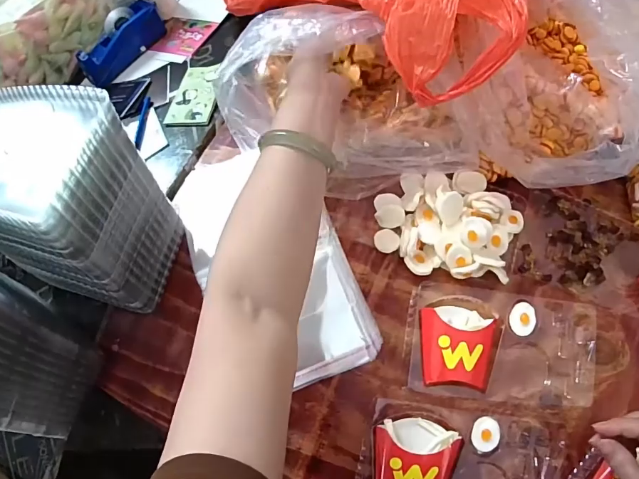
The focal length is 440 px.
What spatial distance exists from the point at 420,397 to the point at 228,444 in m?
0.246

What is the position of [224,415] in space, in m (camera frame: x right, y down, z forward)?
(-0.056, 0.097, 0.228)

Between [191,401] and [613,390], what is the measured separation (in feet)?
1.366

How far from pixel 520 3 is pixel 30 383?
1.819ft

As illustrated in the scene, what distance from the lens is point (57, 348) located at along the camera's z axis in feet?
1.182

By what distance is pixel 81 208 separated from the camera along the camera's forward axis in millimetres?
306

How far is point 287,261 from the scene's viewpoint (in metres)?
0.328

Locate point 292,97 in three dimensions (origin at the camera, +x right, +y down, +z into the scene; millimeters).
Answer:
(-28, -130, 389)

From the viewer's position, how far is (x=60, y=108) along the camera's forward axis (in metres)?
0.306

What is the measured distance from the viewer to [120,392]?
0.448 metres

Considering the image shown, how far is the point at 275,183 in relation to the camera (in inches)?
13.31

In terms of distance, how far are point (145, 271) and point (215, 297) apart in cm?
16.9

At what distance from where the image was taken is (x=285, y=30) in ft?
1.221

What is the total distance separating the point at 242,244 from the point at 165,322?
0.222 m

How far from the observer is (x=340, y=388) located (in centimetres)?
42.2

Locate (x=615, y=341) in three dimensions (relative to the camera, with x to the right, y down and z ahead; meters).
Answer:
(0.324, 0.110, 0.391)

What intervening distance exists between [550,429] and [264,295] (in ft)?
1.046

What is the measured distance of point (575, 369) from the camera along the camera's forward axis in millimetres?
381
